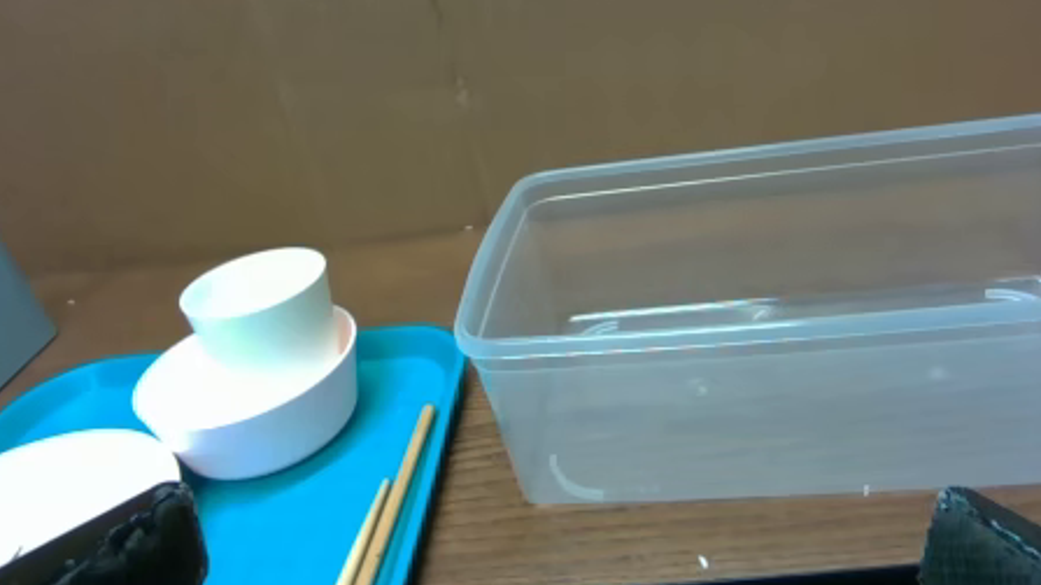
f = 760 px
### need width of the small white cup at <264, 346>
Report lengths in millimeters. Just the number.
67

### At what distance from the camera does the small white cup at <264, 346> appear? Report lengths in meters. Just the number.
0.381

